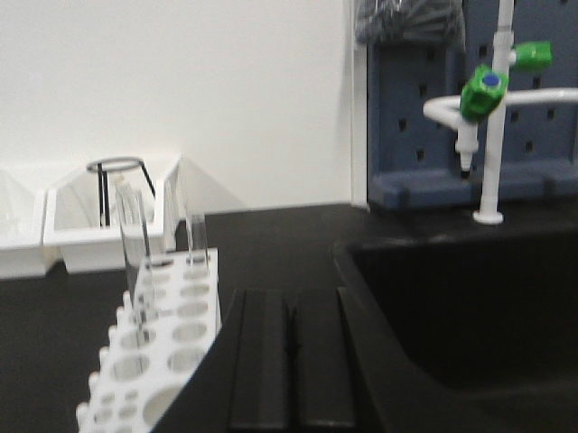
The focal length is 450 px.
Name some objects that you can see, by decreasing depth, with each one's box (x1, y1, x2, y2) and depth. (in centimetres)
1. blue pegboard: [368, 0, 578, 208]; 82.2 cm
2. white plastic bin: [0, 166, 59, 279]; 78.4 cm
3. black sink: [335, 231, 578, 433]; 70.4 cm
4. black wire ring stand: [86, 157, 155, 227]; 70.2 cm
5. clear plastic bag: [355, 0, 465, 51]; 68.0 cm
6. white plastic bin: [44, 155, 181, 273]; 66.0 cm
7. white lab faucet: [424, 0, 578, 225]; 57.4 cm
8. clear glass tube: [186, 214, 209, 278]; 39.7 cm
9. white test tube rack: [77, 249, 220, 433]; 27.6 cm

